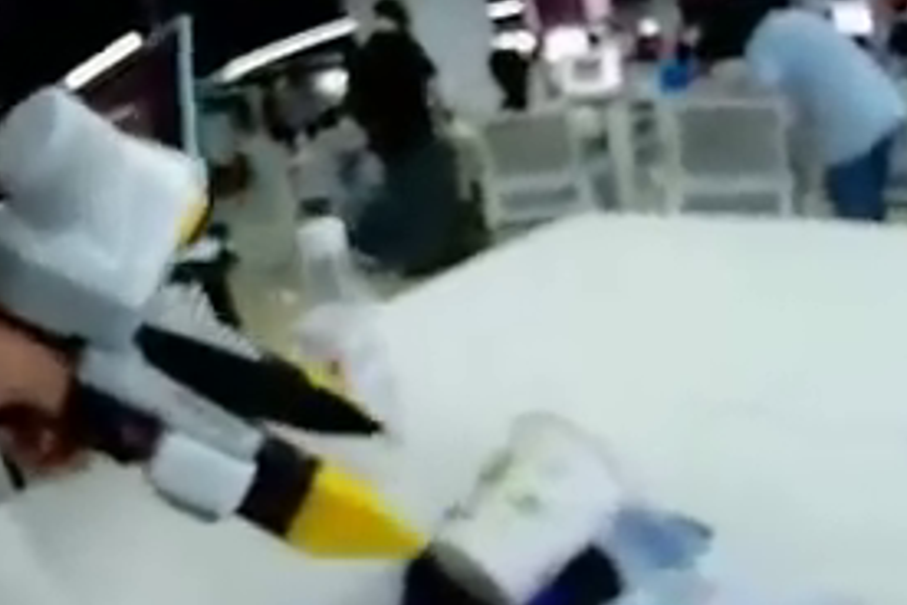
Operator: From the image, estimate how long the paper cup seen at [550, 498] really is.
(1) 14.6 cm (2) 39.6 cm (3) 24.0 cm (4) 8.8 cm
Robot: (4) 8.8 cm
